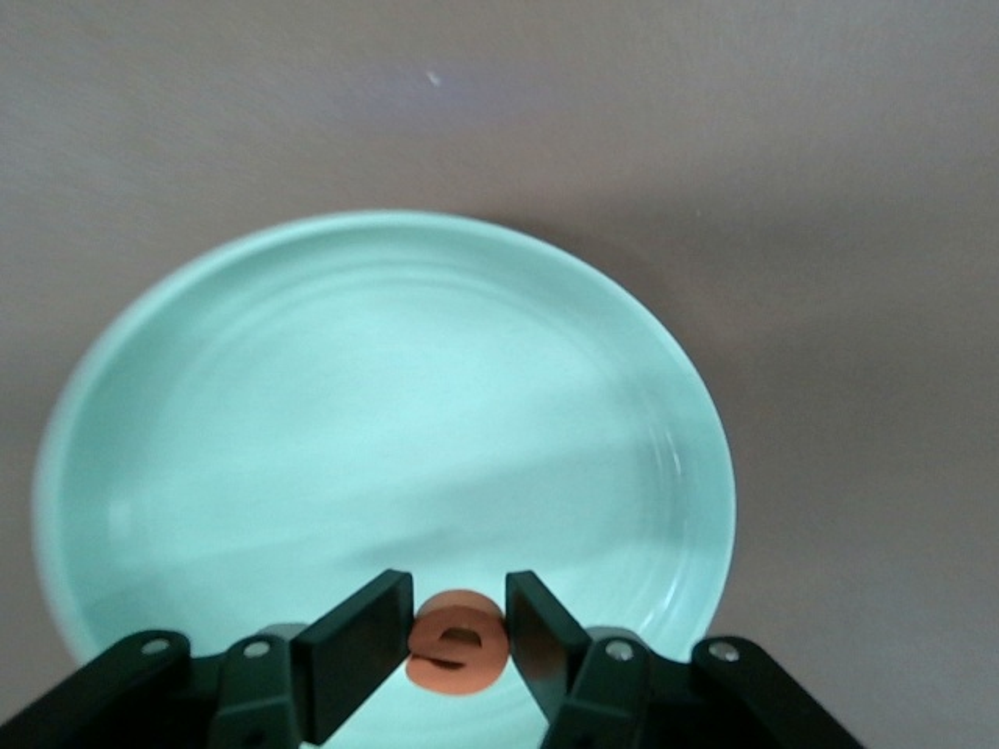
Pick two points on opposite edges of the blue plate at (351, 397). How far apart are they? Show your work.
True size ≈ 18.3 cm
Edges: (47, 436), (723, 434)
Size in the image = √((723 - 47)² + (436 - 434)²) = 676 px
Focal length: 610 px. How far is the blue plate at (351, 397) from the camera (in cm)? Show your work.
Depth = focal length · true size / size in the image = 610 · 18.3 / 676 = 16.5 cm
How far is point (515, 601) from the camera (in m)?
0.142
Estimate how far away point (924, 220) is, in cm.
18.2
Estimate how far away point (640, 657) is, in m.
0.108
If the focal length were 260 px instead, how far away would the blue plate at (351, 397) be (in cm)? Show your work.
Depth = focal length · true size / size in the image = 260 · 18.3 / 676 = 7.0 cm
